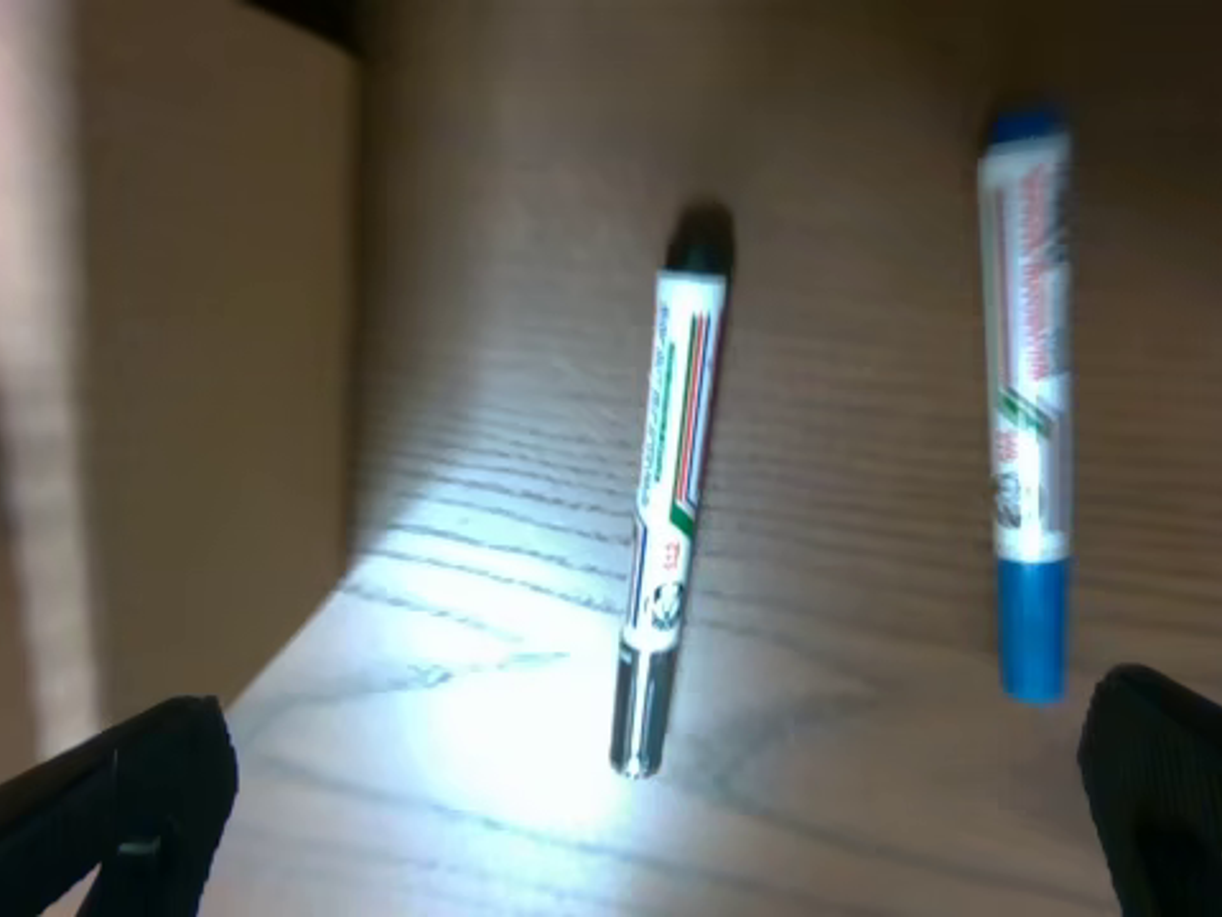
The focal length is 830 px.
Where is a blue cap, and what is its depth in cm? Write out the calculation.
Location: (1029, 582)
Edges: (999, 631), (1065, 631)
Span in the image = 1065 − 999 = 66 px
True span ≈ 1.5 cm
Distance from the camera = focal length × true span ÷ span in the image = 830 × 1.5 ÷ 66 = 18.9 cm
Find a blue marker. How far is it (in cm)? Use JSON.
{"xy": [1024, 161], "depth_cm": 16.9}
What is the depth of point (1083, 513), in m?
0.204
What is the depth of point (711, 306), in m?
0.182
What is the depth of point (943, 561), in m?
0.210
